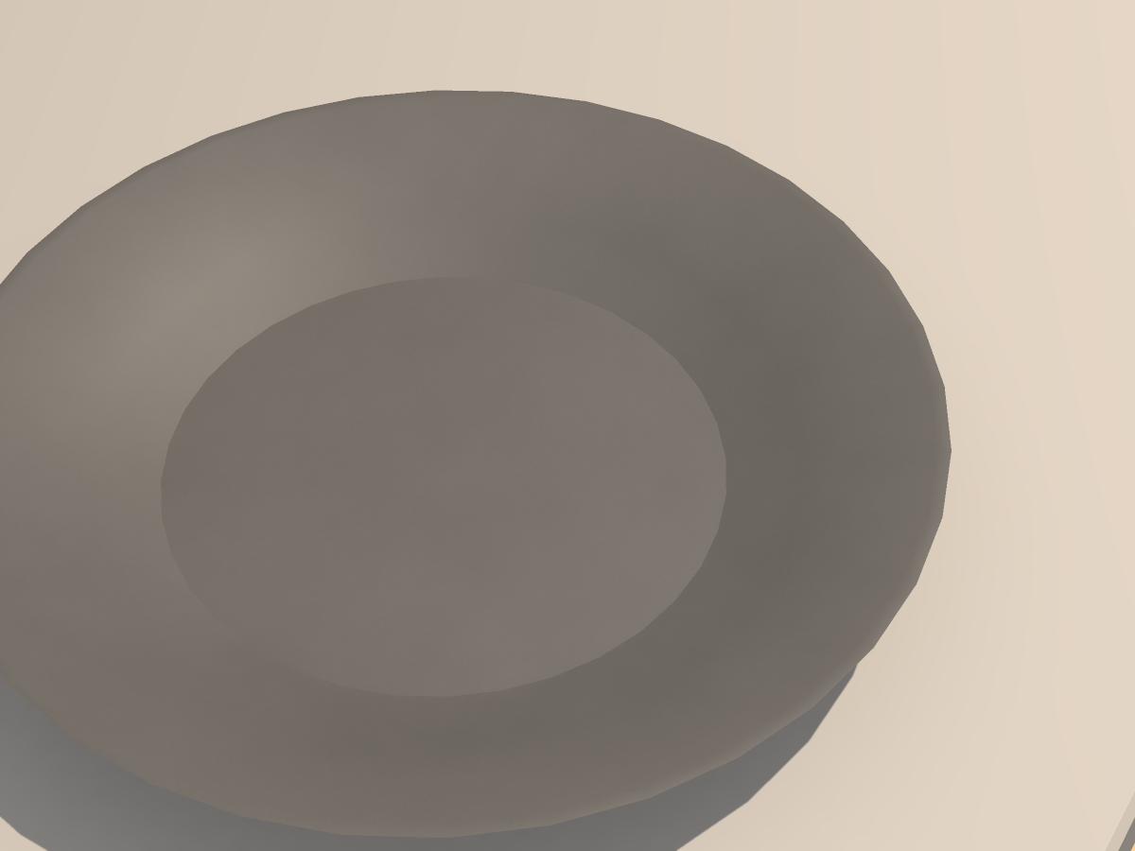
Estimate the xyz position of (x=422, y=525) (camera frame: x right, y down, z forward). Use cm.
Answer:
(-3.2, 2.2, 49.2)

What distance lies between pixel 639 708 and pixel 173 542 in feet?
0.367

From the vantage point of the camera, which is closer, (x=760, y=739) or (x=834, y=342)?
(x=760, y=739)

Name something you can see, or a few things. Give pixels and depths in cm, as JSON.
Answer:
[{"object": "plate", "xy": [453, 463], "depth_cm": 50.4}]

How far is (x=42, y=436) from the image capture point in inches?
19.55

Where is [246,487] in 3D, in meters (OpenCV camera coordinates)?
(-0.071, 0.014, 0.500)

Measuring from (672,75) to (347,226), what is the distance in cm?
10.9

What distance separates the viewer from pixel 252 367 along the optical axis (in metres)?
0.526

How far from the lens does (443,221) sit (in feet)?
1.813

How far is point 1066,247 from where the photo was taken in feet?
1.832

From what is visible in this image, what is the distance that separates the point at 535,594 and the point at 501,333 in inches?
3.13

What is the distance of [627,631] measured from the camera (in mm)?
472

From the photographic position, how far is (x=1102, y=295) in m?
0.547

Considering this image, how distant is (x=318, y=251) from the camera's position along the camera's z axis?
547mm

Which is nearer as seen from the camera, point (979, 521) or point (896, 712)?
point (896, 712)

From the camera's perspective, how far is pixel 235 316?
534 mm

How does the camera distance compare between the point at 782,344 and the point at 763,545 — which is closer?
the point at 763,545

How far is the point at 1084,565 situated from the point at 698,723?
10.4 centimetres
